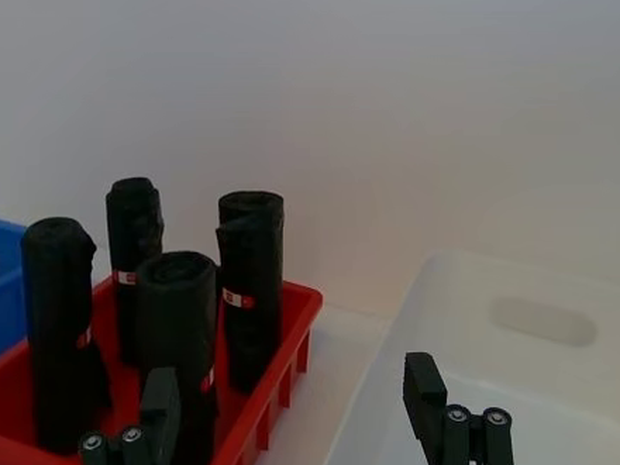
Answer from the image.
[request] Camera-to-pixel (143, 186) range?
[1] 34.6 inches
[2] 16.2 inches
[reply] [2] 16.2 inches
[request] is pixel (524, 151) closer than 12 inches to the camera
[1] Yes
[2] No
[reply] [2] No
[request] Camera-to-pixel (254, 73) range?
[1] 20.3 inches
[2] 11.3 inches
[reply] [1] 20.3 inches
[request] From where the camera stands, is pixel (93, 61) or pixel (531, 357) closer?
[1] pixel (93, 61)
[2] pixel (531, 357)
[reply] [2] pixel (531, 357)
